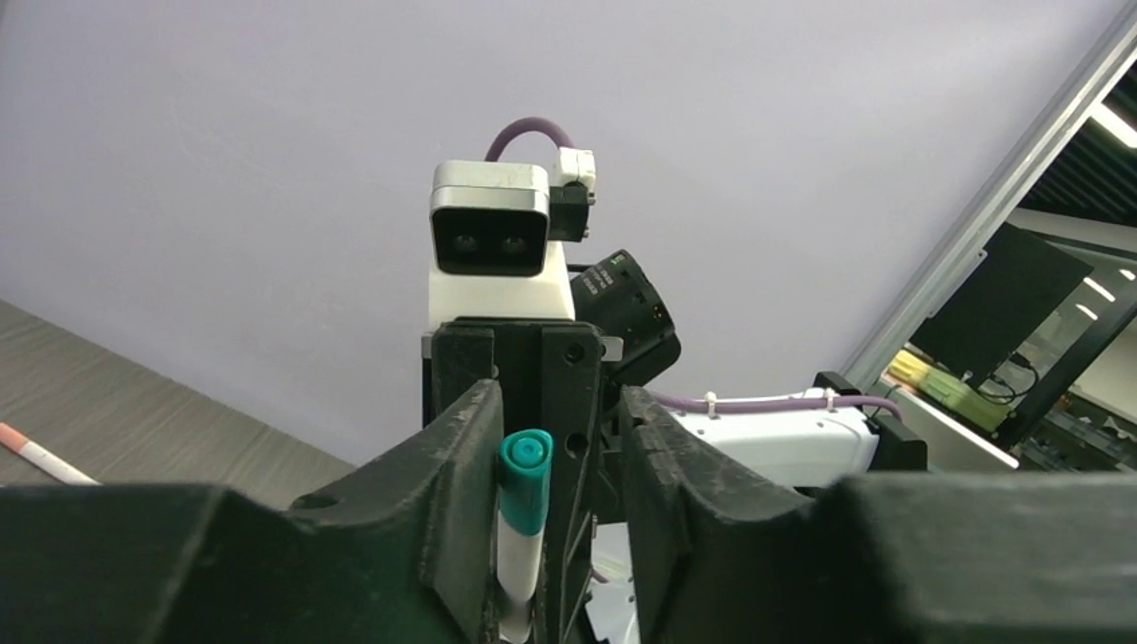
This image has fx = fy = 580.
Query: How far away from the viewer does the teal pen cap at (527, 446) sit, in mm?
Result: 130
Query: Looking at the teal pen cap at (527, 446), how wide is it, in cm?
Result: 1
